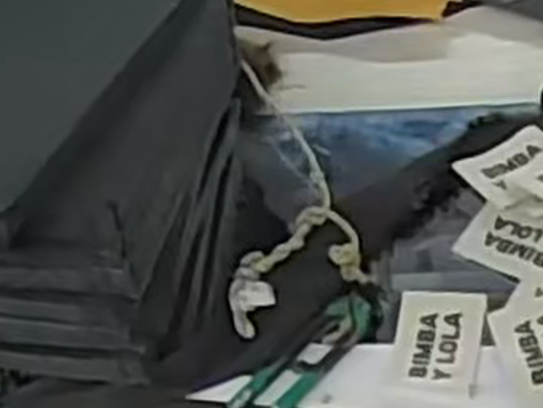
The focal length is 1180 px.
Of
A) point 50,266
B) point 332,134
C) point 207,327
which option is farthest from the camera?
point 332,134

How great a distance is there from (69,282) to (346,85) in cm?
21.8

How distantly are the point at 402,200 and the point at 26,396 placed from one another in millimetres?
175

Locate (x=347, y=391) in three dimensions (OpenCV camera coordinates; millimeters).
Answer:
(29, 72, 454)

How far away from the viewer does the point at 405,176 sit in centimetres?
51.3

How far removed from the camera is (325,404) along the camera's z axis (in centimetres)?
45.1

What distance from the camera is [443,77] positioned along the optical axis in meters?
0.60

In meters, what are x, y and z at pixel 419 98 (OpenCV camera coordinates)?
(0.073, -0.052, 0.581)

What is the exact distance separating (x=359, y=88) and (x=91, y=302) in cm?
21.8

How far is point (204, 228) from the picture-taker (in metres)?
0.50

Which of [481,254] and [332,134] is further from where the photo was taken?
[332,134]

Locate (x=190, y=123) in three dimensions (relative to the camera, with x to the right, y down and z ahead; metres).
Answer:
(-0.033, -0.033, 0.488)

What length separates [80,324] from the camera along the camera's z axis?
43.8 cm

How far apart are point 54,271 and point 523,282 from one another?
0.18 m

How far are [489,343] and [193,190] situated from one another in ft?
0.44

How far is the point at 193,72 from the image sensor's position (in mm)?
488

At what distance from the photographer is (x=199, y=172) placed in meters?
0.49

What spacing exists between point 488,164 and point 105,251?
0.611 feet

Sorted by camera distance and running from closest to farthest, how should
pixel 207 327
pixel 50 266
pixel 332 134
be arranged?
pixel 50 266
pixel 207 327
pixel 332 134

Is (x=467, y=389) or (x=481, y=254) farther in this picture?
(x=481, y=254)

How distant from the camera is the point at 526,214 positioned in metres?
0.49

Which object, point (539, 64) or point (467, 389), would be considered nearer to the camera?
point (467, 389)

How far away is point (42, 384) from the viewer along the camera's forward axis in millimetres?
470
